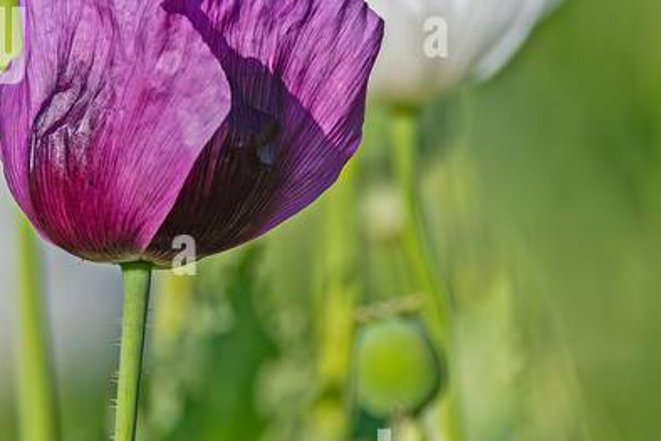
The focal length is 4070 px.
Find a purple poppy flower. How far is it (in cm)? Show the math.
Location: (182, 101)
Endpoints: (4, 153), (381, 37)
Size in the image = sqrt((381 - 4)^2 + (153 - 37)^2) = 394 px
Actual size: about 7.0 cm
Depth = focal length * actual size / size in the image = 4070 * 7.0 / 394 = 72.3 cm
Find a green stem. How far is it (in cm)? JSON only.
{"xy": [32, 369], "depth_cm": 88.3}
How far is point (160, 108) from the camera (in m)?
0.71
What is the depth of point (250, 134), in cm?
71.9
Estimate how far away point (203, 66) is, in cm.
71.1
